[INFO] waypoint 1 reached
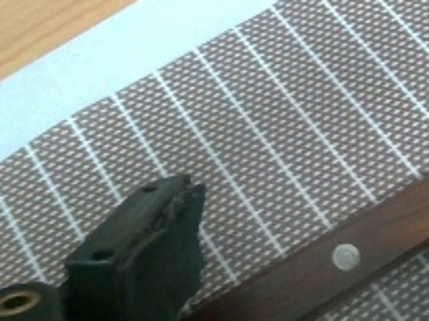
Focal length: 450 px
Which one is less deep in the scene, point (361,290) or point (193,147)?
Point (361,290).

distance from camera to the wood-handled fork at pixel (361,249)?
About 9.5 cm.

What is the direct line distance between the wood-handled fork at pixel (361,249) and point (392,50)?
About 5.8 cm.

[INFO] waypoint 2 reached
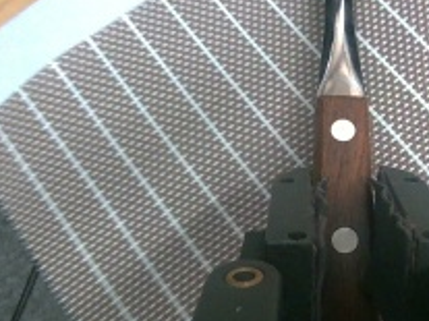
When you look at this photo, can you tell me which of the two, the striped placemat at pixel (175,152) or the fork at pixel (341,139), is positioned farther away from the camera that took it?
The striped placemat.

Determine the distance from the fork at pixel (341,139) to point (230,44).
About 5.7 cm.

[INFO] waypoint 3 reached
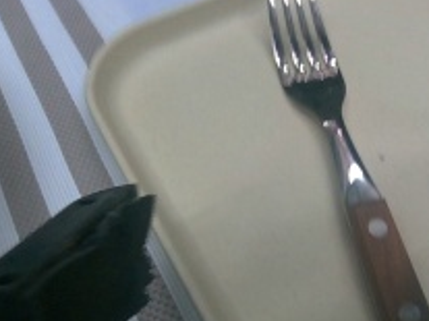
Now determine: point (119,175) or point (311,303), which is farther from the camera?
Point (119,175).

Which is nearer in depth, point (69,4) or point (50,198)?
Point (50,198).

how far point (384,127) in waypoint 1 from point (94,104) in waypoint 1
About 7.9 cm.

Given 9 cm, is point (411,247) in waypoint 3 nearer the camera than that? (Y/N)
N.

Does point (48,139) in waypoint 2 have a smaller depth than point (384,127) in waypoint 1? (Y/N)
N.

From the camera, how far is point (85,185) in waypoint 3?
About 16.8 cm.

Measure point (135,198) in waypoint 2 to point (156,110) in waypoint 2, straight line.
About 2.7 cm.

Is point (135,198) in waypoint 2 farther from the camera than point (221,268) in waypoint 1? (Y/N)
Y.

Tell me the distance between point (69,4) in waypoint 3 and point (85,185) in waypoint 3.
About 10.4 cm.

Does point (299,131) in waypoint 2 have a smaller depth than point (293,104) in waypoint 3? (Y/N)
Y.

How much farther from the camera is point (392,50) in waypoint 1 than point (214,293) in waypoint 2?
5.0 cm.

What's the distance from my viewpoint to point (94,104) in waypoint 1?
About 13.4 cm.

